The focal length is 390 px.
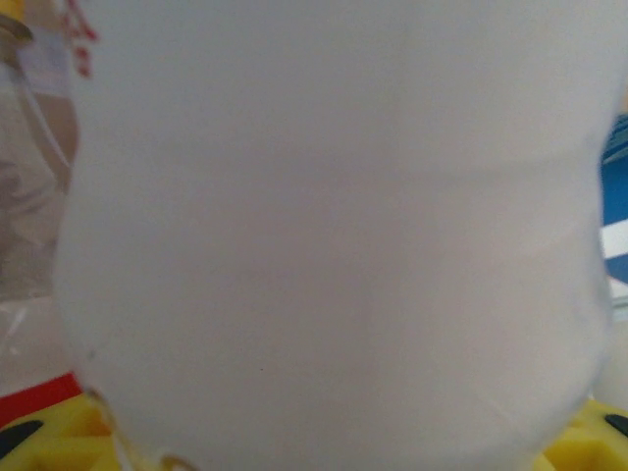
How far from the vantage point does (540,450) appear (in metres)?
0.057

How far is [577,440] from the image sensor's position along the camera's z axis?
5.7cm

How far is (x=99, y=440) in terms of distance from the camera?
5.9 cm

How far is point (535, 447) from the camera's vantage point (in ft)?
0.190

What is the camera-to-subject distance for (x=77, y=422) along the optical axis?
6.4 centimetres

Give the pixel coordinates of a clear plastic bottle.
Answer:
(334, 246)

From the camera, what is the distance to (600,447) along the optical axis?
55 millimetres

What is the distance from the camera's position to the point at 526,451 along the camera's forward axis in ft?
0.191
